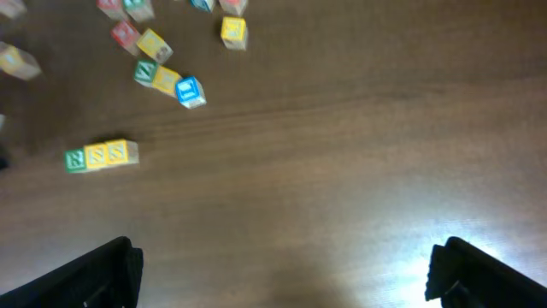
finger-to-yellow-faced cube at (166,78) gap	35.5 cm.
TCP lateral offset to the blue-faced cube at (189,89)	11.5 cm left.
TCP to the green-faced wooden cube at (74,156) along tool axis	27.5 cm.
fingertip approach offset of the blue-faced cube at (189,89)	31.3 cm.
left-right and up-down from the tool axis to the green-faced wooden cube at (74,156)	27.7 cm left, 9.4 cm down.
